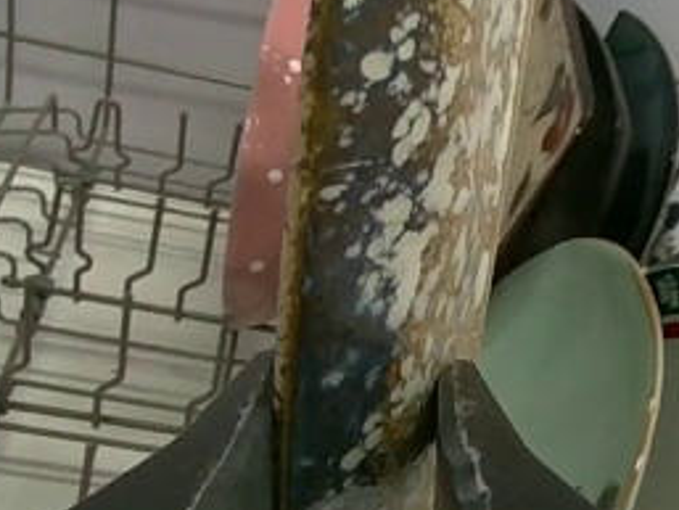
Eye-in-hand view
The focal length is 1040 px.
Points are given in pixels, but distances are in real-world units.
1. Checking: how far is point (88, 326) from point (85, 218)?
roughly 0.093 m
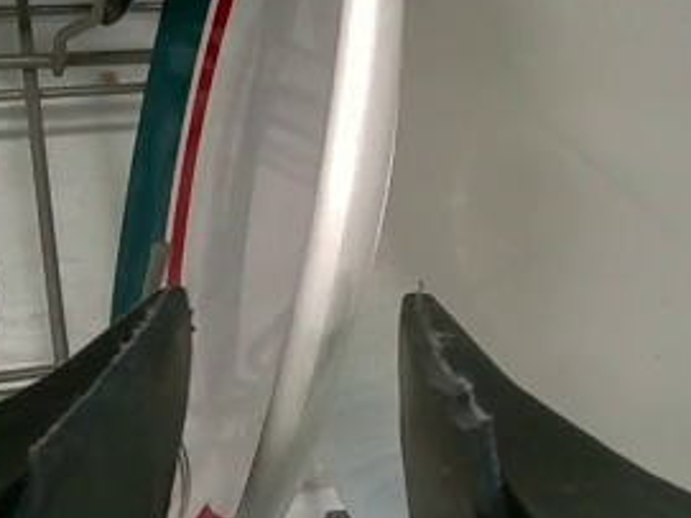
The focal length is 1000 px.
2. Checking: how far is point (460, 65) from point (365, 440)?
roughly 0.097 m
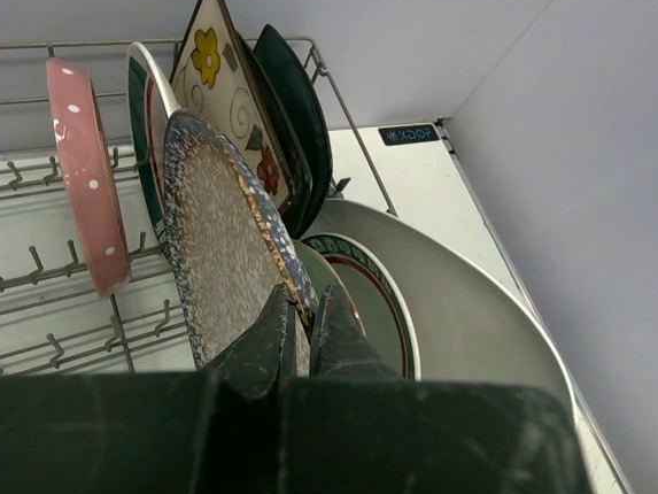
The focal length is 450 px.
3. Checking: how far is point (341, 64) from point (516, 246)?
roughly 0.393 m
